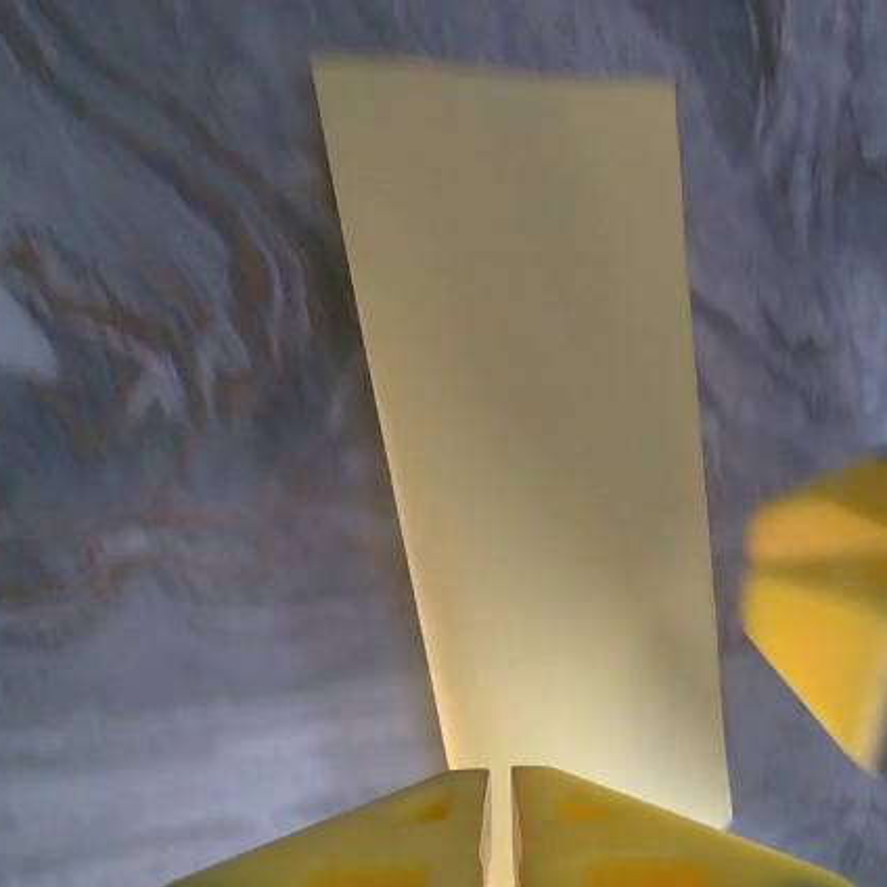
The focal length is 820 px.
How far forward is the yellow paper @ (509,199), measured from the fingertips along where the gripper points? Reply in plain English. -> Measured along the approach axis, the fingertips are short of the yellow paper @ (509,199) by 10.1 cm.
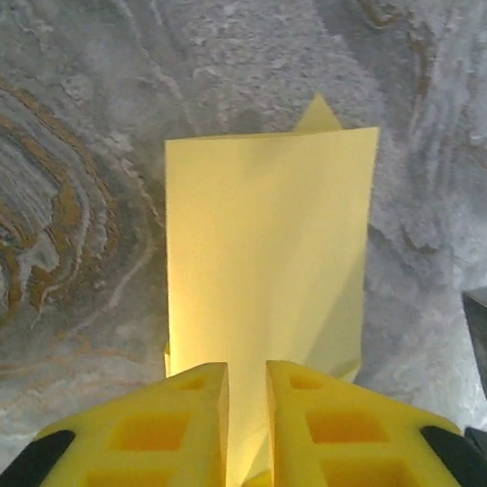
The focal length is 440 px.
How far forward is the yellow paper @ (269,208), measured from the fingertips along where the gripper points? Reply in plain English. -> Measured along the approach axis, the fingertips are short of the yellow paper @ (269,208) by 5.4 cm.
